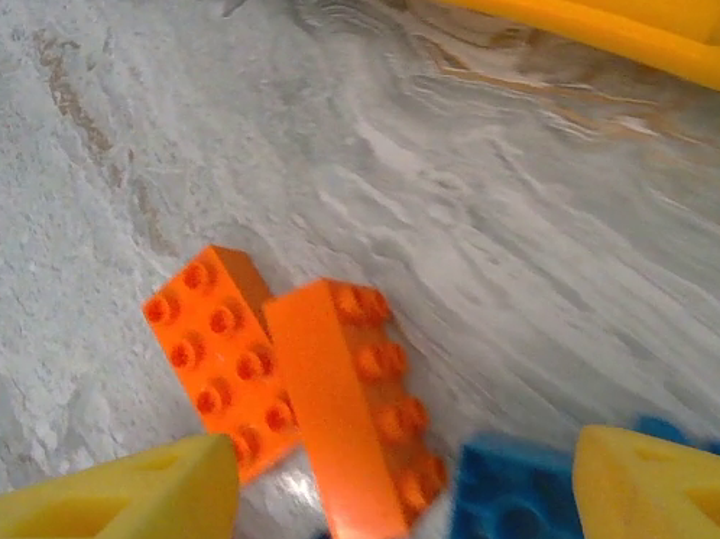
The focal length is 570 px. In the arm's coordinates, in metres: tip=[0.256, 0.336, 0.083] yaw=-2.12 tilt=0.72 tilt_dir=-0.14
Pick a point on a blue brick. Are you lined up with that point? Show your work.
Blue brick: at (513, 532)
Going straight down, the gripper lands at: (485, 418)
Error right in the image ≈ 0.010 m
Error up in the image ≈ -0.023 m
Image right, in the arm's axes = (cos(yaw), sin(yaw)) = (cos(-2.12), sin(-2.12)) = (-0.522, -0.853)
Image up, in the arm's axes = (-sin(yaw), cos(yaw)) = (0.853, -0.522)
Move = error right × image right + error up × image up = 0.010 × (-0.522, -0.853) + (-0.023) × (0.853, -0.522) = (-0.025, 0.003) m
New position = tip + move = (0.256, 0.336) + (-0.025, 0.003) = (0.231, 0.339) m
Distance to move = √((-0.025)² + 0.003²) = 0.025 m
Lined up (within 0.02 m)? 0.025 ≥ 0.02, so no
